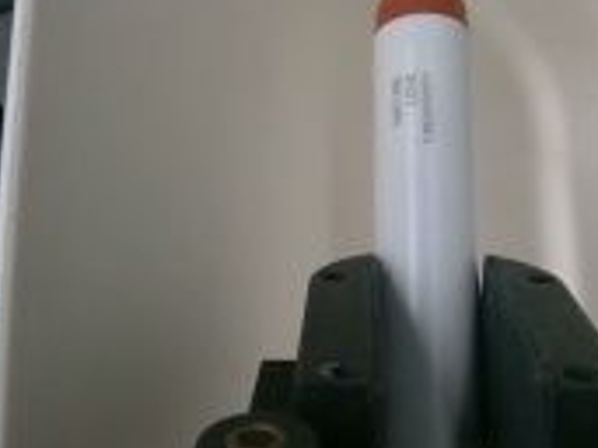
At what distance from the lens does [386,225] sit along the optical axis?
0.337ft

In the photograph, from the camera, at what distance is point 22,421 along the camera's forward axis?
0.072 meters

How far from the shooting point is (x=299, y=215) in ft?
0.391

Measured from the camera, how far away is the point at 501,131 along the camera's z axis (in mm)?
195

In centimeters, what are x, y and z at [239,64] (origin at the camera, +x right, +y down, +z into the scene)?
(-0.9, -2.5, 12.1)

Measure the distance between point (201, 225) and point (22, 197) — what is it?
32mm

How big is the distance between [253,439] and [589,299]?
13.6cm

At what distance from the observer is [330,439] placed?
2.86 inches

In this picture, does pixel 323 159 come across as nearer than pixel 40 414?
No

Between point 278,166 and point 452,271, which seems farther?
point 278,166

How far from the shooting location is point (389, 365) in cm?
9.4

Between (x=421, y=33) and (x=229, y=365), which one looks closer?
(x=229, y=365)

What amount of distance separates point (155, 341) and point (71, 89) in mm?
30

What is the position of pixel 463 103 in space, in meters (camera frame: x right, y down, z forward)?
(0.024, -0.017, 0.109)

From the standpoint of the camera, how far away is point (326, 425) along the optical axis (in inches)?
2.86

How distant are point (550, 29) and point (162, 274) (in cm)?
13.1

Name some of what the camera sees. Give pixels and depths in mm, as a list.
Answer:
- white marker [424, 194]: 100 mm

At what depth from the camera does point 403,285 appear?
0.096 meters
